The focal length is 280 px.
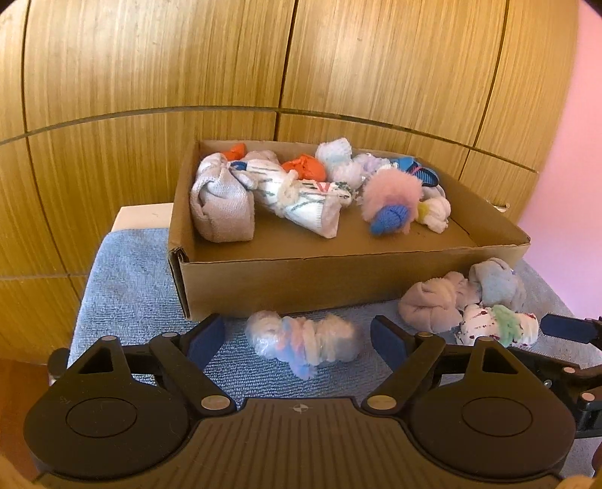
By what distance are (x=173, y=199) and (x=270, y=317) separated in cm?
25.3

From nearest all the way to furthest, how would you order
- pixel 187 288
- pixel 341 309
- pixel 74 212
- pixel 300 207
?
pixel 187 288
pixel 341 309
pixel 300 207
pixel 74 212

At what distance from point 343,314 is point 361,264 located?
0.039 metres

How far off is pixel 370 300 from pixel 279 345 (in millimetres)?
81

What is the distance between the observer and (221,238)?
0.659 feet

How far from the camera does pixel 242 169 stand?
0.760 feet

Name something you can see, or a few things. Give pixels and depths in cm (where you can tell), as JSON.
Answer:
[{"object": "pink fuzzy toy", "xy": [391, 195], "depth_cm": 24.7}, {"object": "blue towel", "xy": [128, 278], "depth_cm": 16.7}, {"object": "green band", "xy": [509, 323]}, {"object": "pink wall", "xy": [564, 150]}, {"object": "shallow cardboard box", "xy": [301, 278], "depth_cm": 14.4}]

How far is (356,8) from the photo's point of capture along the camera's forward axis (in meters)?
0.233

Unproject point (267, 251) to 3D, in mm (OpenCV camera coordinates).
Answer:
(-23, 6, 213)

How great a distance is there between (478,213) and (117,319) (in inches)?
13.78

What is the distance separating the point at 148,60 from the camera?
8.56 inches

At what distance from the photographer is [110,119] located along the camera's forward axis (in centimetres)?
24.0

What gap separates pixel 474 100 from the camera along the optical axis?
340 millimetres

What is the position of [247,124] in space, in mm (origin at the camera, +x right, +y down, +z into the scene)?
(-58, -137, 298)

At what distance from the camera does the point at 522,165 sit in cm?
46.3

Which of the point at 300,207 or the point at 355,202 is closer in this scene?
the point at 300,207

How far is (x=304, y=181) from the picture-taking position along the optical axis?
0.266 m

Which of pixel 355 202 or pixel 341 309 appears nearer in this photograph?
pixel 341 309
